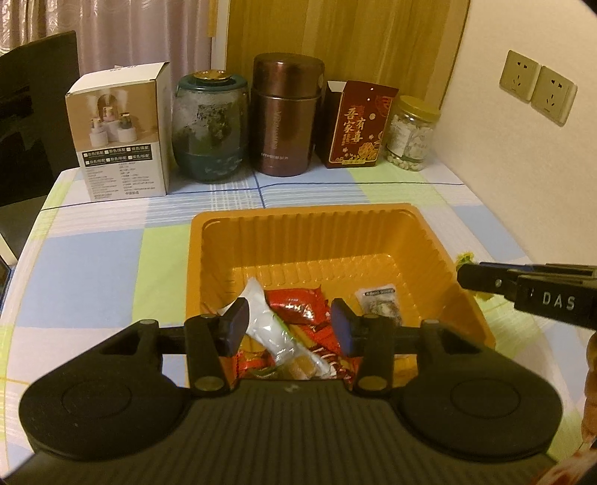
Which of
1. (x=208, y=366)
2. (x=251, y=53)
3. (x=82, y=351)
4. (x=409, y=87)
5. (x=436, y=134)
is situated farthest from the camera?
(x=436, y=134)

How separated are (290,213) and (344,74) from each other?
0.339m

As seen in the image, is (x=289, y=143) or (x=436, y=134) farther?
(x=436, y=134)

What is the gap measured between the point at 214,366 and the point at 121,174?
14.79 inches

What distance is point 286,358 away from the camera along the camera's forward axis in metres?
0.221

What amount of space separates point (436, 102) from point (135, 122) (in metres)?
0.631

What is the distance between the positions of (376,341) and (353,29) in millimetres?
522

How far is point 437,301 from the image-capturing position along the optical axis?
27.7cm

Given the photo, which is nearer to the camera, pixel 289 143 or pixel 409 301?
pixel 409 301

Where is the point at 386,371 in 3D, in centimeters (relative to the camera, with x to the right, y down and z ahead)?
(2.5, 3.6, 6.5)

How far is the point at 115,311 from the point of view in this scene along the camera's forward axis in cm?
25.0

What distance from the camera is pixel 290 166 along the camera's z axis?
17.77 inches

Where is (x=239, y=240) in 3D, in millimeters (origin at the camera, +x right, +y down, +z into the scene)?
(-57, 4, 303)

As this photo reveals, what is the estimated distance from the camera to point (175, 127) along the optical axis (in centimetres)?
36.1

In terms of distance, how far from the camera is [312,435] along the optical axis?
0.045m

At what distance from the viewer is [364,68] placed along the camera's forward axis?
1.503ft

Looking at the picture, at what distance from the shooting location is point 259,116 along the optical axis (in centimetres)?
40.4
